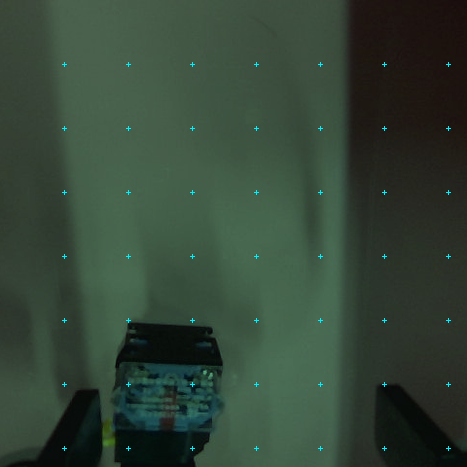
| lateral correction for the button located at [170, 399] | Left. |
